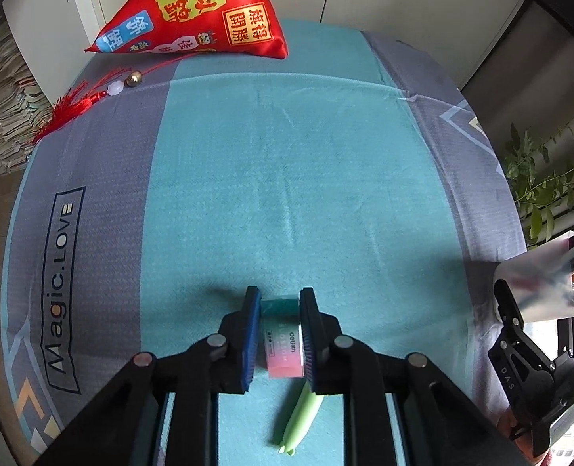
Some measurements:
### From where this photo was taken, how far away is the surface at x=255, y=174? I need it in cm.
16.7 cm

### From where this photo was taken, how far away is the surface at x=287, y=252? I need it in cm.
15.2 cm

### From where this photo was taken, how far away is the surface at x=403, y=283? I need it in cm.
15.5 cm

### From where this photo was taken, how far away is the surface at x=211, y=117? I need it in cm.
17.8 cm

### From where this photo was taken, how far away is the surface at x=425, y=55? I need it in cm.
29.2 cm

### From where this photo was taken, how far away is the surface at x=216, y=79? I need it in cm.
19.3 cm

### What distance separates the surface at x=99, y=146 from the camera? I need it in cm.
15.7 cm

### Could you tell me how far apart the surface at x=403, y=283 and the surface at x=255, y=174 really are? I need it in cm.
13.0 cm

